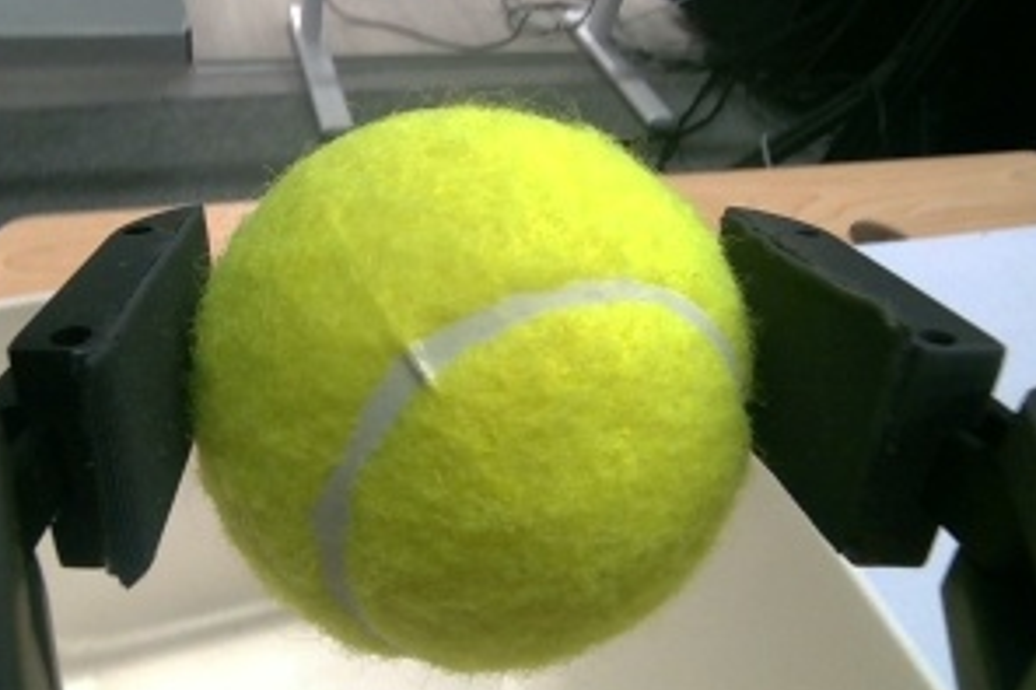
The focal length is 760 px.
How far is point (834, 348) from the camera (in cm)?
8.3
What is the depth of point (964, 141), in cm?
140.7
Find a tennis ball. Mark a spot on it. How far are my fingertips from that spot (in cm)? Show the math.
Where the fingertips would meet: pixel (445, 292), depth ≈ 10.8 cm
Tennis ball: pixel (470, 373), depth ≈ 6.0 cm
Forward = object depth - fingertip depth = 6.0 - 10.8 = -4.8 cm
Right of the fingertips ≈ 0.0 cm
Down from the fingertips ≈ 0.8 cm
Straight-line distance = √(forward² + right² + down²) = √((-4.8)² + 0.0² + 0.8²) = 4.9 cm
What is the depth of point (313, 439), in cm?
6.4
